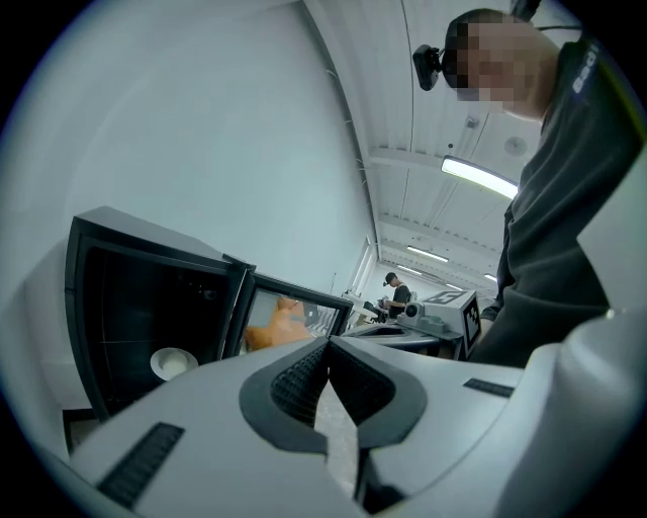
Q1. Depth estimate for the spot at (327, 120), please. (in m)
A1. Maybe 1.190 m.

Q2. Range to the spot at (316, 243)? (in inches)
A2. Maybe 67.9 in.

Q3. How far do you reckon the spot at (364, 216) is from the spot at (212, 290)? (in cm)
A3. ~299.5 cm

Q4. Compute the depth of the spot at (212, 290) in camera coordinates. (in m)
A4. I'd estimate 0.344 m.

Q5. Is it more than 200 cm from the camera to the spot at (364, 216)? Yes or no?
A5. Yes

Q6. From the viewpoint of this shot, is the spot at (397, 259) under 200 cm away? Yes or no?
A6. No

